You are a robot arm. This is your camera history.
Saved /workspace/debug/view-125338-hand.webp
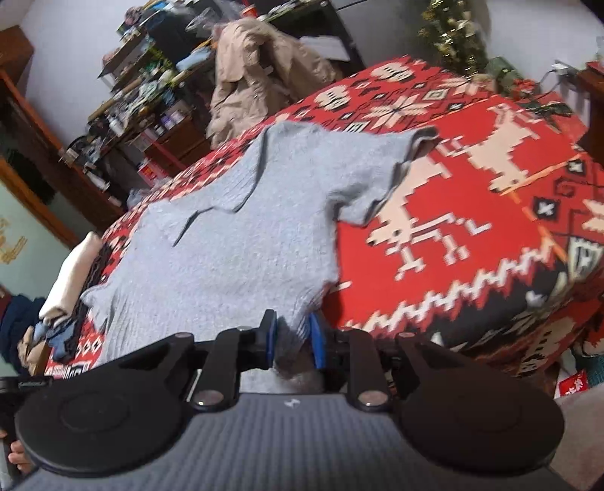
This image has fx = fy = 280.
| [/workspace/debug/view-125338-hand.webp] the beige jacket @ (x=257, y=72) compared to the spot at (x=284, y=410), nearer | the spot at (x=284, y=410) |
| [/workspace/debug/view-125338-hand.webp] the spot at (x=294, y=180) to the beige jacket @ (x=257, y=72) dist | 80.8 centimetres |
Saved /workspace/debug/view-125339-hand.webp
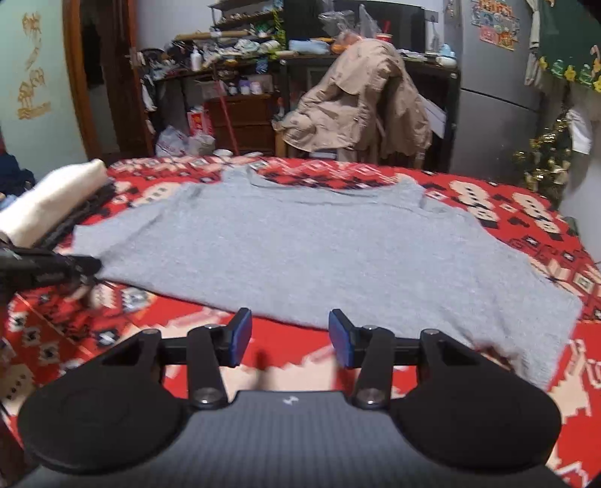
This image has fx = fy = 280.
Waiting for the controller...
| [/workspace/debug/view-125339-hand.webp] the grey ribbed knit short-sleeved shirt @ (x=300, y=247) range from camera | 27.7 centimetres |
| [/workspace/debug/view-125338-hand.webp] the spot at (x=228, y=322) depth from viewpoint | 21.2 centimetres |
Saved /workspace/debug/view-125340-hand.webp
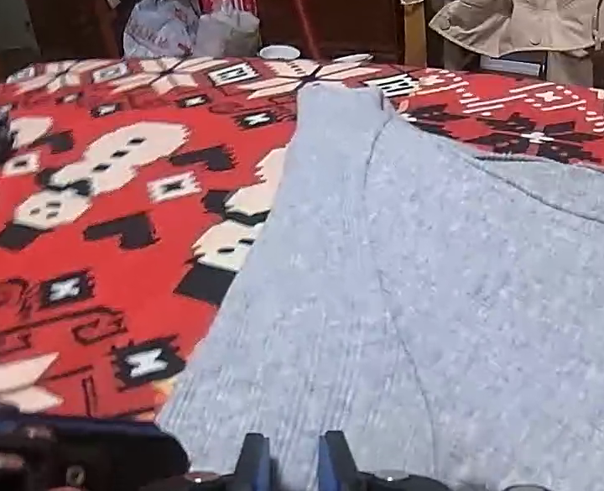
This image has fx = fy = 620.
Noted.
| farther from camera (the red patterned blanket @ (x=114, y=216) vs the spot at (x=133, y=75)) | the spot at (x=133, y=75) |
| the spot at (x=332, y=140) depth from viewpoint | 29.6 centimetres |
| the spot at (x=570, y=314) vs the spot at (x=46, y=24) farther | the spot at (x=46, y=24) |
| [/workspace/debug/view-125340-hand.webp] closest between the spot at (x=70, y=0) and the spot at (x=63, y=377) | the spot at (x=63, y=377) |
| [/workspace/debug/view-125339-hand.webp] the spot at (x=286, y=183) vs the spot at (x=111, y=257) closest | the spot at (x=111, y=257) |
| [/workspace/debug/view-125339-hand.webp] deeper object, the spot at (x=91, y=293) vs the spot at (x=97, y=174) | the spot at (x=97, y=174) |
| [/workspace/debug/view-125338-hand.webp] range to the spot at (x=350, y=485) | 3.2 centimetres |
